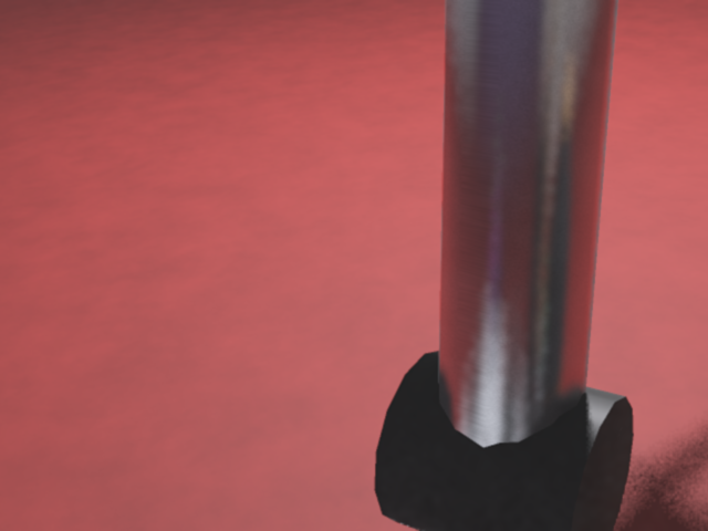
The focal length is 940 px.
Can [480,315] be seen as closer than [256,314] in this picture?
Yes

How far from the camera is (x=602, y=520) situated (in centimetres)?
39.5

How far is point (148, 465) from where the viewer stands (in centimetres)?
68.5

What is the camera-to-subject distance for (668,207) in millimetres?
998

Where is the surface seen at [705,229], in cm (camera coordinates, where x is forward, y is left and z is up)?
(94.4, -35.7, 3.7)

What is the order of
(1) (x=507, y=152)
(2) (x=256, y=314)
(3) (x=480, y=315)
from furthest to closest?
(2) (x=256, y=314) → (3) (x=480, y=315) → (1) (x=507, y=152)

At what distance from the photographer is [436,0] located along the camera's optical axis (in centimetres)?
200.8

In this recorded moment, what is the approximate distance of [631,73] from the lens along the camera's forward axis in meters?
1.437

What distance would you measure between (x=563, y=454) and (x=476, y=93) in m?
0.142

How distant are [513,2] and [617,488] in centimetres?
21.8

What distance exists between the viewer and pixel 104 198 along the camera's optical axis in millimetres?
1149

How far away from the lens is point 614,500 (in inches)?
16.03

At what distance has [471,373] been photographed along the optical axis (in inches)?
14.47

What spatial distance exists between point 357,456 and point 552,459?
0.326 meters

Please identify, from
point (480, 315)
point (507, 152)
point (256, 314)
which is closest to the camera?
point (507, 152)

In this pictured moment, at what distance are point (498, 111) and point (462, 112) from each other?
1.5 cm

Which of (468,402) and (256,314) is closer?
(468,402)

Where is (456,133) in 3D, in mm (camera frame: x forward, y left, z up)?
(343, -37, 48)

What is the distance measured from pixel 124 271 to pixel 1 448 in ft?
0.930

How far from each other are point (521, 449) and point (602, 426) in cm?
3.3

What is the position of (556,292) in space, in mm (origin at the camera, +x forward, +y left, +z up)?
(349, -76, -10)

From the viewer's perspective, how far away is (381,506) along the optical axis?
408 millimetres
